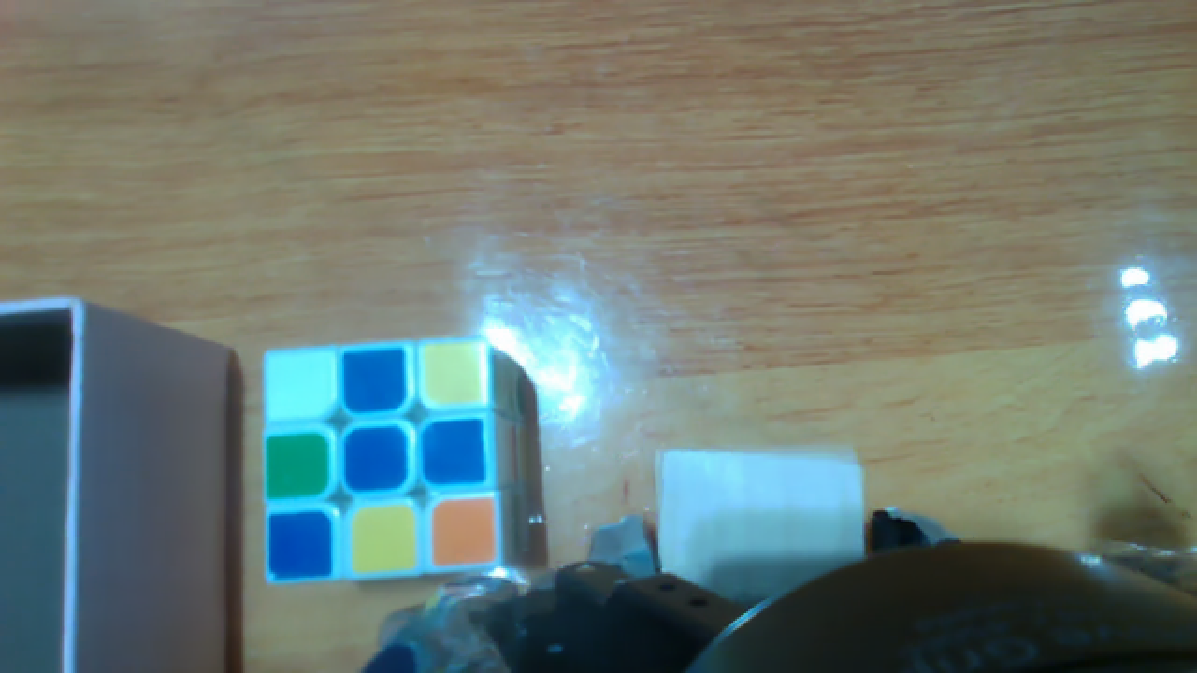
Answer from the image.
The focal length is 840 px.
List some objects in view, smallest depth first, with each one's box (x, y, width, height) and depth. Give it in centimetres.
white block: [656, 451, 210, 151], 19.4 cm
rubik's cube: [264, 338, 262, 245], 20.0 cm
white open box: [0, 299, 230, 374], 20.2 cm

